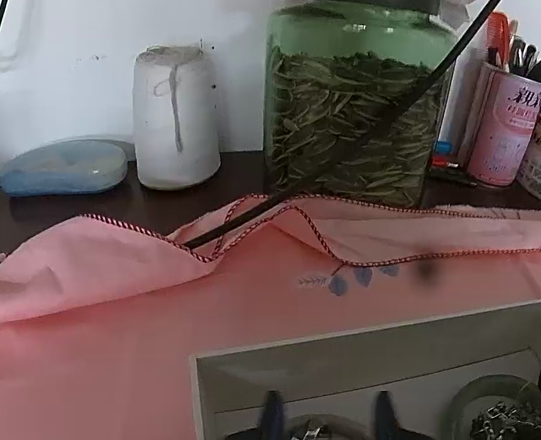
- Can you tell me which is farther away, the blue case at pixel (x=65, y=168) or the shallow white box at pixel (x=379, y=346)? Format: JSON
- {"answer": "blue case"}
- camera to the white jar at pixel (x=176, y=121) distance pls
[inches] Roughly is fine. Format: JSON
- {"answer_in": 11}
- Where along the depth axis is the point at (x=158, y=130), counting from the camera, in inches? Roughly is fine. Format: JSON
- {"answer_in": 12}
